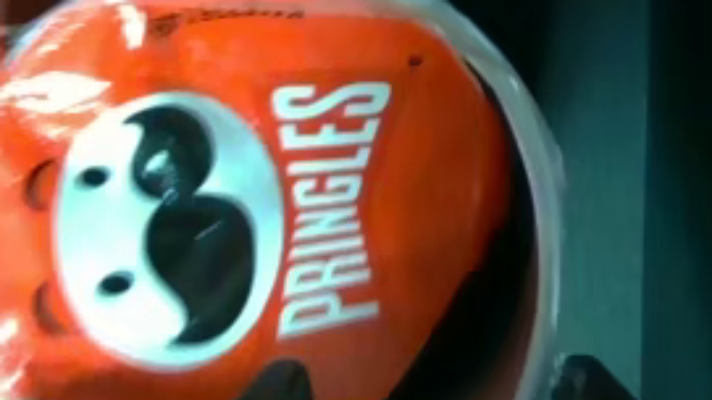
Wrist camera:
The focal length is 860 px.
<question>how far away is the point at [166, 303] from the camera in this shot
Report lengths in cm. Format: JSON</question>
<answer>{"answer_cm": 10.7}</answer>
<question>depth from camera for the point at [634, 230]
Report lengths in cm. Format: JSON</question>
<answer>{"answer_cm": 19.2}</answer>
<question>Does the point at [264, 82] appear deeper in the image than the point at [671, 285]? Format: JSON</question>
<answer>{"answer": false}</answer>
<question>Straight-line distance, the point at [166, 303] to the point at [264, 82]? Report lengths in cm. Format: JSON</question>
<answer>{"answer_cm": 2.9}</answer>
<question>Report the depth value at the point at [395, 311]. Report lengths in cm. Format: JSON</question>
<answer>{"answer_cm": 11.3}</answer>
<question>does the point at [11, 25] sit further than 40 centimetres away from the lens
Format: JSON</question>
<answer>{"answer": false}</answer>
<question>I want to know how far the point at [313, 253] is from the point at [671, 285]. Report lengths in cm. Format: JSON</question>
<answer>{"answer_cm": 9.6}</answer>
